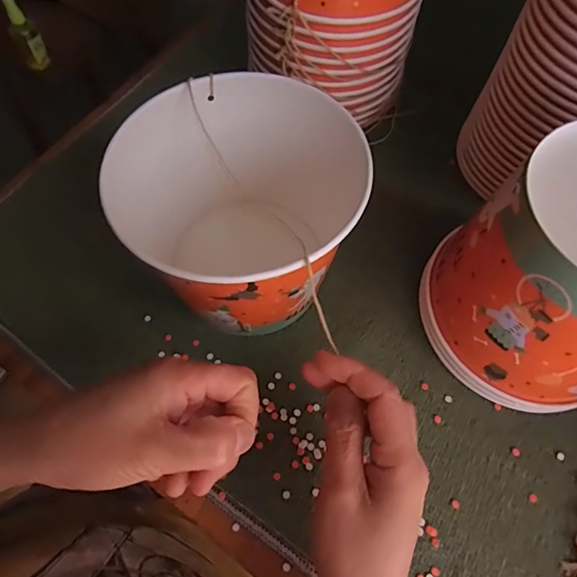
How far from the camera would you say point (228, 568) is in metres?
0.378

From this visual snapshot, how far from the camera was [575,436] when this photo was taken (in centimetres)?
34.4

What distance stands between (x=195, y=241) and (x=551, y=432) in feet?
1.075

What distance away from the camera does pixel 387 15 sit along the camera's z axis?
0.378 meters

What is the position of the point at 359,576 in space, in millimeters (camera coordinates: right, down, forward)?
(34, 140, 218)

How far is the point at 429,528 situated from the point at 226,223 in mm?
296

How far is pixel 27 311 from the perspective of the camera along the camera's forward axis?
0.505 meters

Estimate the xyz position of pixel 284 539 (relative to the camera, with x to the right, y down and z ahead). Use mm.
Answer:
(-4, 173, 309)

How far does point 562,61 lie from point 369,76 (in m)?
0.162

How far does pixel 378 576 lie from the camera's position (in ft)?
0.714

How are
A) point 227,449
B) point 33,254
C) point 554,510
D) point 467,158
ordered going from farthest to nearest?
point 33,254, point 467,158, point 554,510, point 227,449

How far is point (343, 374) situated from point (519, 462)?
0.586 feet

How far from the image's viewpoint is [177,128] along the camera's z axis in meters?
0.325

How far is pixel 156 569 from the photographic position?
319mm

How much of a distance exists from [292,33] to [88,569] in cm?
42.8

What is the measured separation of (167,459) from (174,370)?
41 mm

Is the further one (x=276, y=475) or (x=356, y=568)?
(x=276, y=475)

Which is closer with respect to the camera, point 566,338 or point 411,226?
point 566,338

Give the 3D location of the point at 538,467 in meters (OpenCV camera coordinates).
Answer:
(0.183, 0.132, 0.334)

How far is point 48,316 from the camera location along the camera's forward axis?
52.6 cm

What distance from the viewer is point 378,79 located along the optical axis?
0.434 m

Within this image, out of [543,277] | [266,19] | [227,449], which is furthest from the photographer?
[266,19]

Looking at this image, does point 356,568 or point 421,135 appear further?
point 421,135
